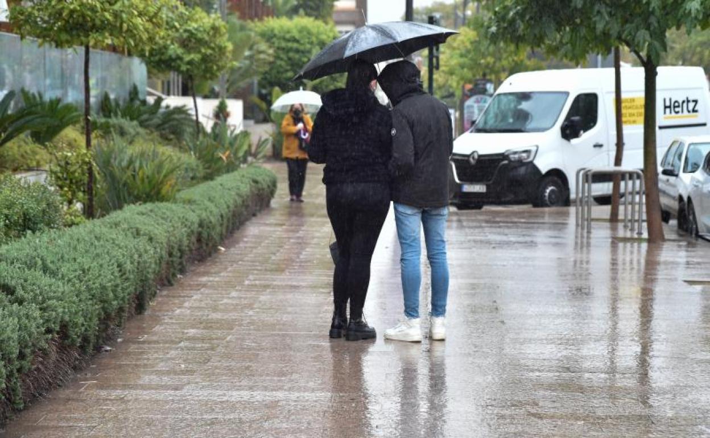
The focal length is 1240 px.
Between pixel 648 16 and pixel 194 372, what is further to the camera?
pixel 648 16

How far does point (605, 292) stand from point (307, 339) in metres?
3.14

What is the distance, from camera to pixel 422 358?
7.29 metres

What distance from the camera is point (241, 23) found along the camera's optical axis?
42.2 meters

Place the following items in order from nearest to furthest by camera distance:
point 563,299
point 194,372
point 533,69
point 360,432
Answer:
point 360,432 < point 194,372 < point 563,299 < point 533,69

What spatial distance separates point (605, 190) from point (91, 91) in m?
9.64

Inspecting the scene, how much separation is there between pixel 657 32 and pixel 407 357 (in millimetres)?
6646

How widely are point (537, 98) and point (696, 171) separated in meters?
5.13

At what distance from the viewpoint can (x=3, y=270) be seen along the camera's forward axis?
6.38m

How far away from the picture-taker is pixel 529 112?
69.6 feet

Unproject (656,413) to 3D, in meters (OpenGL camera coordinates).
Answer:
(1.45, -0.94, -5.98)

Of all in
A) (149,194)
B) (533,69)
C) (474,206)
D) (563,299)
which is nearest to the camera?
(563,299)

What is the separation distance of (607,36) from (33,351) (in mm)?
9546

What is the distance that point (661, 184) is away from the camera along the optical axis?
18422mm

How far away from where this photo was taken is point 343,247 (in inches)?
306

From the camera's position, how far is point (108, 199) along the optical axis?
12.6 meters

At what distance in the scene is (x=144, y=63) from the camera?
2853cm

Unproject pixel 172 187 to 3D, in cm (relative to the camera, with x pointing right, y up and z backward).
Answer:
(-180, 31, -1225)

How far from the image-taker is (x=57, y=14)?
446 inches

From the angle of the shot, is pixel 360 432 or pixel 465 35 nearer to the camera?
pixel 360 432

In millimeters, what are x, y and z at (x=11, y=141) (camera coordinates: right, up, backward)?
(-4332, 980, -15688)

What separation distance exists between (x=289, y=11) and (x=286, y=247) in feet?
219

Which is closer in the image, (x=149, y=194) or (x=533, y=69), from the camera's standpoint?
(x=149, y=194)
